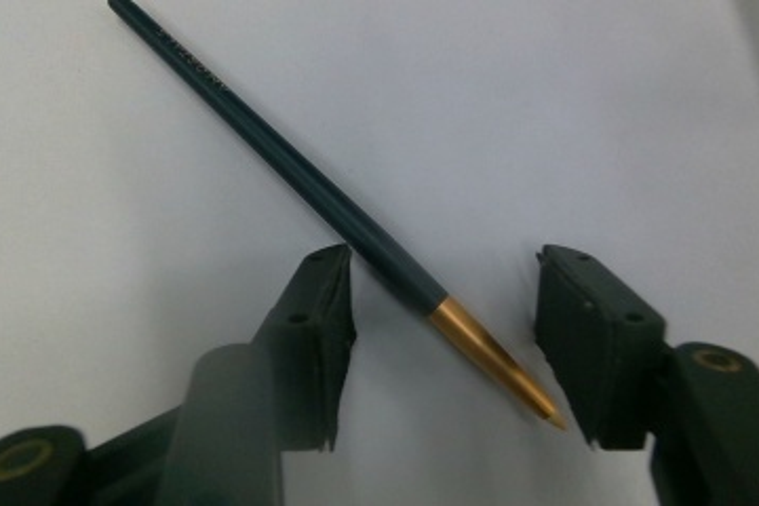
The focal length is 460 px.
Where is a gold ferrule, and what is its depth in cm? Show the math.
Location: (494, 357)
Opposite edges: (438, 306), (558, 426)
Apparent size = √((558 − 438)² + (426 − 306)²) = 170 px
Actual size ≈ 3.9 cm
Depth = focal length × actual size ÷ apparent size = 460 × 3.9 ÷ 170 = 10.6 cm
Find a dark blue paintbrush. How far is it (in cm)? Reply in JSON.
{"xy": [308, 190], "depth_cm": 10.6}
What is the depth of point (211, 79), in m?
0.11
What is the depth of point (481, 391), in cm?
10.7
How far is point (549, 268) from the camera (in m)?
0.09
